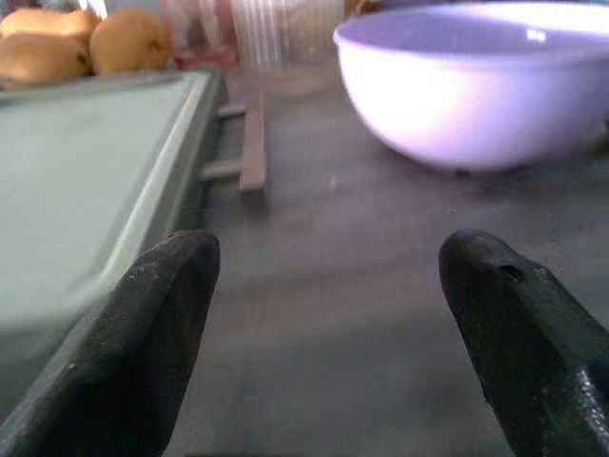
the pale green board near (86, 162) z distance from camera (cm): 17.8
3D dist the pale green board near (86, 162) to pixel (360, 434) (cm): 16.5
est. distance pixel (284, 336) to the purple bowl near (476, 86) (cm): 10.8
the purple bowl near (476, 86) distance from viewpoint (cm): 13.5
